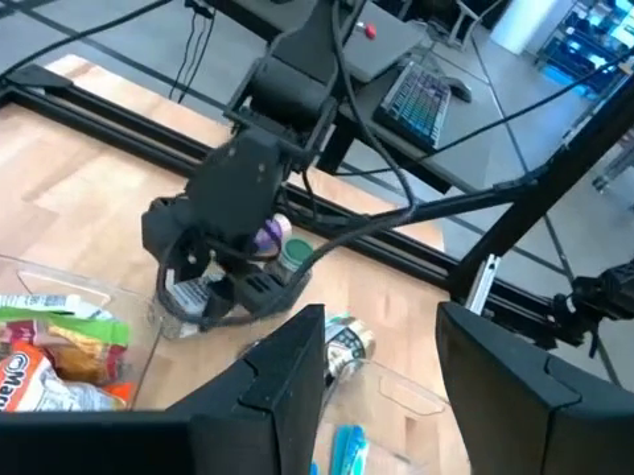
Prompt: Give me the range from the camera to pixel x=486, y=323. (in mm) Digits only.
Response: 88

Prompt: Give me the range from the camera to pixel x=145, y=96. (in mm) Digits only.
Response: 737

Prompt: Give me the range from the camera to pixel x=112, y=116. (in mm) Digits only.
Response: 654

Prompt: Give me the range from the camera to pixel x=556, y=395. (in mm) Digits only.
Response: 58

